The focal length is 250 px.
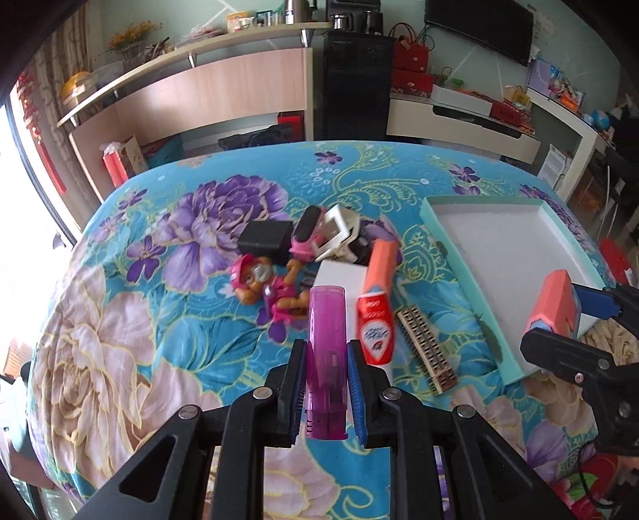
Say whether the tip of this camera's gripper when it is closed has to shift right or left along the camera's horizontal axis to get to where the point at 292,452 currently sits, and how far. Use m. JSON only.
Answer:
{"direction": "left", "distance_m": 0.023}

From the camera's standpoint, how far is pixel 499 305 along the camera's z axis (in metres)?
0.214

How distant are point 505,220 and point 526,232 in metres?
0.042

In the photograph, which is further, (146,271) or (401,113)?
(401,113)

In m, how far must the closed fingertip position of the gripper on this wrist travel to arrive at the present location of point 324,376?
0.021

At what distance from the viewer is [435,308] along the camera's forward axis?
8.55 inches

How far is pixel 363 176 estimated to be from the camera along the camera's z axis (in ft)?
1.105

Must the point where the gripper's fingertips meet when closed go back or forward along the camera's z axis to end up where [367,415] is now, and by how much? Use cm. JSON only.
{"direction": "back", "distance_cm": 5.9}

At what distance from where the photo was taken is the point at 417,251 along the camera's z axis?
261 mm

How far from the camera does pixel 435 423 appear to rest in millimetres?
67

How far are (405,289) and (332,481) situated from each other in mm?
184

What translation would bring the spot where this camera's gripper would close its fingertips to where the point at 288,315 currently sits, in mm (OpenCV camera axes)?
(-29, -9, 63)

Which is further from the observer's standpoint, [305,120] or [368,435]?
[305,120]

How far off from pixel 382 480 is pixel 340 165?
392mm

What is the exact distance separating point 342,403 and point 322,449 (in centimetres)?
7.6

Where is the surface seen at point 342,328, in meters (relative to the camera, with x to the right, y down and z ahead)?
(0.009, 0.024, 0.123)

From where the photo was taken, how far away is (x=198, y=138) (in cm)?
131.7

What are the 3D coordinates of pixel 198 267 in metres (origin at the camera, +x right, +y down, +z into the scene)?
(-0.139, -0.016, 0.245)

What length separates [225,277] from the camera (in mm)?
238

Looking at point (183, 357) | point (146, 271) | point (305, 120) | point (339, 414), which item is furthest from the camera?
point (305, 120)

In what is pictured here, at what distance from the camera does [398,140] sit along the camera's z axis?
1.264 meters

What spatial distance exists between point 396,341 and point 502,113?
1.857 meters

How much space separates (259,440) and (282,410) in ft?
0.046

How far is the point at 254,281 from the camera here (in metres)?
0.202

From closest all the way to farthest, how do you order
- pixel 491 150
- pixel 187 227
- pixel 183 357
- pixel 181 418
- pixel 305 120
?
pixel 181 418, pixel 183 357, pixel 187 227, pixel 305 120, pixel 491 150

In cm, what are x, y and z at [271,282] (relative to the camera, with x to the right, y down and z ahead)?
(-4.5, 0.0, 20.5)

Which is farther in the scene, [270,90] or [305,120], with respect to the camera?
[270,90]
